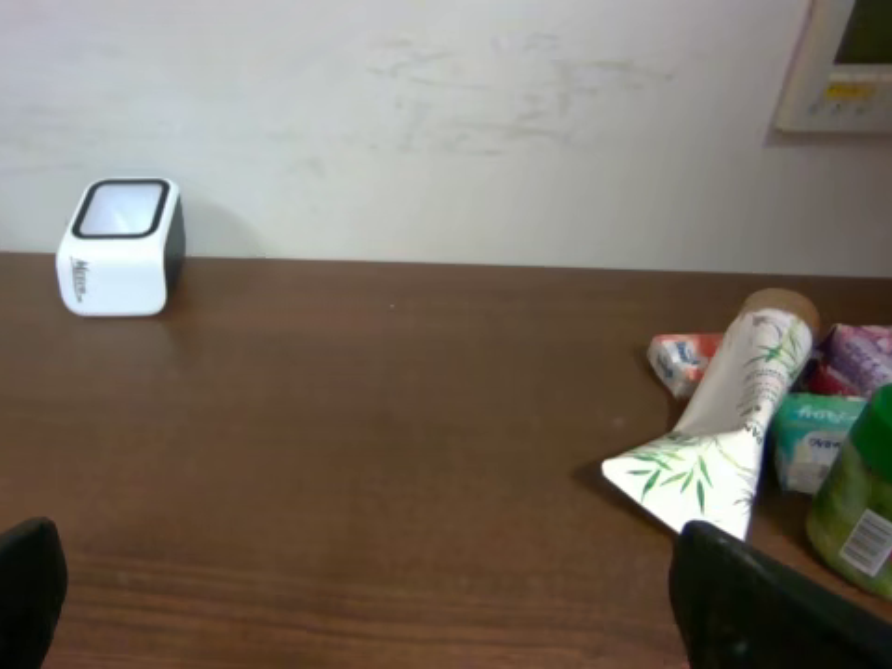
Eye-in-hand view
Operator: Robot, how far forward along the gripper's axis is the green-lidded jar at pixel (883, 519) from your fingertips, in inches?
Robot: roughly 5.4 inches
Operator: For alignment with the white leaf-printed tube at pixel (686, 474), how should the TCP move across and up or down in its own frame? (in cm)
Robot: 17.0 centimeters right, then 12.7 centimeters down
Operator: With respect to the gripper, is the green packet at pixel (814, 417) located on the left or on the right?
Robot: right
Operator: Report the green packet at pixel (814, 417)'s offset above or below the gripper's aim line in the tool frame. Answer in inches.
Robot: 4.8 inches down
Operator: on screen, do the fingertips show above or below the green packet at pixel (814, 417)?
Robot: below
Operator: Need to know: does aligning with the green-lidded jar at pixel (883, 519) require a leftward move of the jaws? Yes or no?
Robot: no
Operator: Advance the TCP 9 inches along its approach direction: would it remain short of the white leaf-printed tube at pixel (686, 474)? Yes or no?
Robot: no
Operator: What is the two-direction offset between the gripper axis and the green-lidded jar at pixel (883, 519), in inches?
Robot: 9.2 inches right, then 4.5 inches down
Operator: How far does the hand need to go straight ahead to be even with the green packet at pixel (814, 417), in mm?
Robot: roughly 234 millimeters
